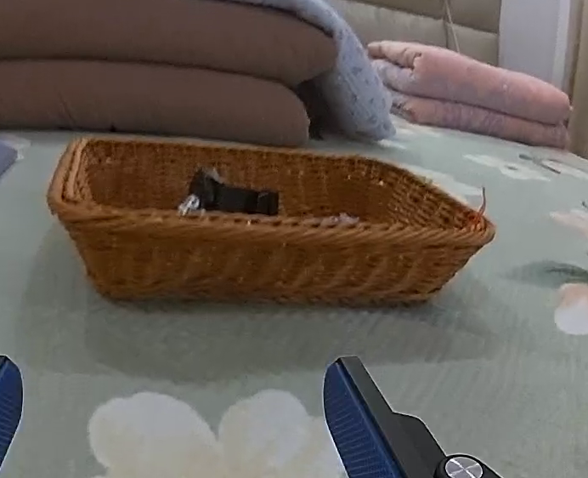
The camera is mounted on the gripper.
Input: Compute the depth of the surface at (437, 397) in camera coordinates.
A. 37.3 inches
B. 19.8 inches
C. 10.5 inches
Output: C
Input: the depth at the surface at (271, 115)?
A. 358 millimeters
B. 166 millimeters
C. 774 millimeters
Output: C
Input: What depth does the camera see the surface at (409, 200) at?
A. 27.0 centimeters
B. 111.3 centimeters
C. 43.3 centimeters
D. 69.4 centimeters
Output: C
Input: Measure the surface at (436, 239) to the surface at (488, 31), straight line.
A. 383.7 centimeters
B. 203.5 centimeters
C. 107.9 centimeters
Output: B
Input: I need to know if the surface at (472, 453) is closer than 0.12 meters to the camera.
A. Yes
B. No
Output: B
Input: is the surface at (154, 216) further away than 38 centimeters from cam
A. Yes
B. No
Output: B
